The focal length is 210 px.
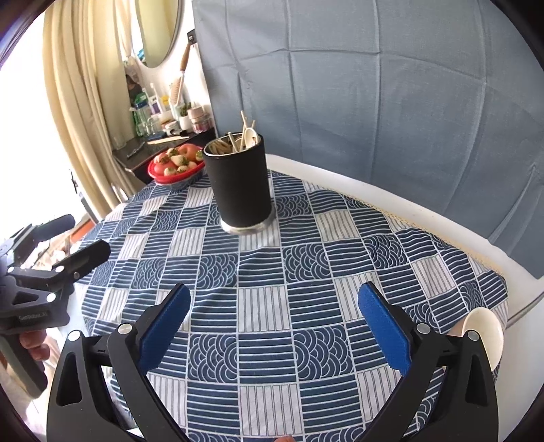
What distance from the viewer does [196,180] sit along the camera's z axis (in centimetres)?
54.6

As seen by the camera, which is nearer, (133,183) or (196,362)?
(196,362)

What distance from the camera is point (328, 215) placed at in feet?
1.327

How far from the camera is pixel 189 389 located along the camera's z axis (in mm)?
199

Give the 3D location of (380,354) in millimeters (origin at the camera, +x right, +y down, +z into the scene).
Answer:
(145, 169, 211)

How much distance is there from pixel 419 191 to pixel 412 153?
89mm

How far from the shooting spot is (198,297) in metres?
0.307

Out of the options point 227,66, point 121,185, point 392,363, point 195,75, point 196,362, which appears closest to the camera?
point 392,363

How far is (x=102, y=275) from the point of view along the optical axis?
34.8 cm

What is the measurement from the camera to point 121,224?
0.467 m

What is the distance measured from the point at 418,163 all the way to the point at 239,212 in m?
0.371

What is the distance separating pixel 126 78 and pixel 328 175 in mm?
1255

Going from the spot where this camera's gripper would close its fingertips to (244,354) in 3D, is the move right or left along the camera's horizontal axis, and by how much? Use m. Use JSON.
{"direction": "left", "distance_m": 0.036}

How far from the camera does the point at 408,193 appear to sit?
0.392m

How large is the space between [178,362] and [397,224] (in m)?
0.453

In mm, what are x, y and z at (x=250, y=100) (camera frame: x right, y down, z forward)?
(-60, -364, 526)

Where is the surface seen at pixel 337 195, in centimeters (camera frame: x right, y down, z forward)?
(14.6, -6.8, 44.3)

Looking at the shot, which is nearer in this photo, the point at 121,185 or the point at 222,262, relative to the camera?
the point at 222,262

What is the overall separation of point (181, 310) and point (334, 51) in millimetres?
477

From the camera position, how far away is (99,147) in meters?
0.785

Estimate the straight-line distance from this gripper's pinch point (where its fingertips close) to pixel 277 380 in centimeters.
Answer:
17.4

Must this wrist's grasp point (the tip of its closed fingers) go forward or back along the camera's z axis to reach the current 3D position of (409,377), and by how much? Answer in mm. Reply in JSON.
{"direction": "back", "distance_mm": 87}

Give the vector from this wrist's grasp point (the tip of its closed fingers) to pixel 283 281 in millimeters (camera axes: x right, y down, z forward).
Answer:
(17, 49, 186)

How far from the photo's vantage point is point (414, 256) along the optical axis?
0.998ft

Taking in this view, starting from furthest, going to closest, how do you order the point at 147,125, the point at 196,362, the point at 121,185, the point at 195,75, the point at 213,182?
the point at 121,185 → the point at 147,125 → the point at 195,75 → the point at 213,182 → the point at 196,362

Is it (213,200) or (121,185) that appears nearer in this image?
(213,200)

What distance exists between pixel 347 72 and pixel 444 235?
39.9 centimetres
